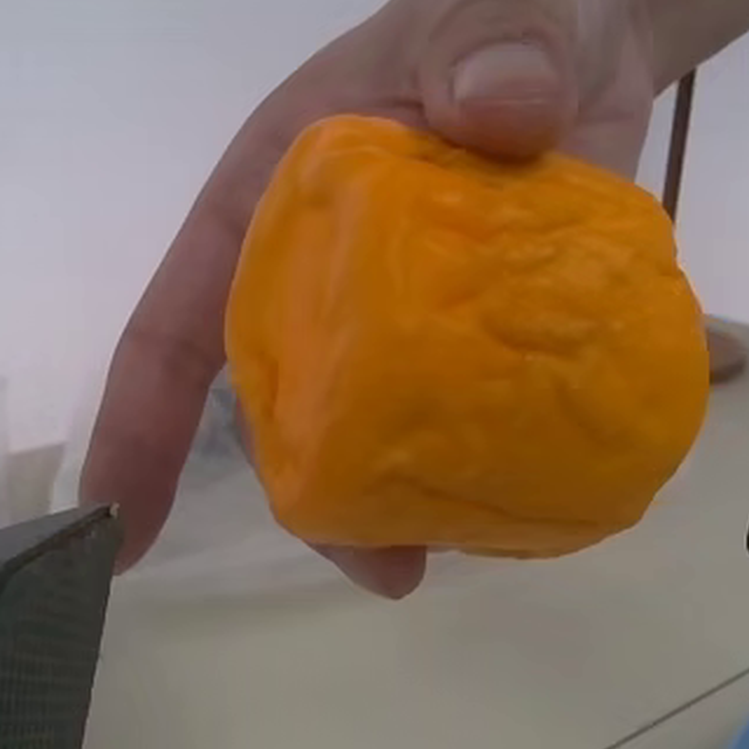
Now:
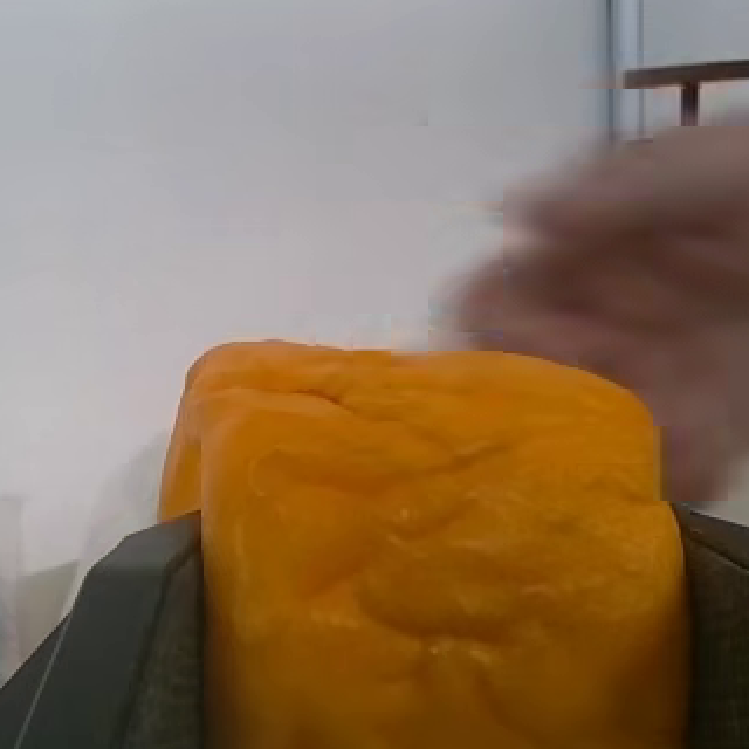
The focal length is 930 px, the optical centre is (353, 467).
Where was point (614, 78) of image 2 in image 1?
hidden
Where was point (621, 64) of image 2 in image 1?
out of view
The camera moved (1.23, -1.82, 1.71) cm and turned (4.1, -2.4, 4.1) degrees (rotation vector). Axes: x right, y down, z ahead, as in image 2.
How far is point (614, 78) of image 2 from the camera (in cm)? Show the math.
Match in image 1: hidden, so can't triangulate
Depth by eye ~ 79.3 cm
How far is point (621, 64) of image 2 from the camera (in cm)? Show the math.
Match in image 1: out of view, so can't triangulate
Depth by eye ~ 77.7 cm
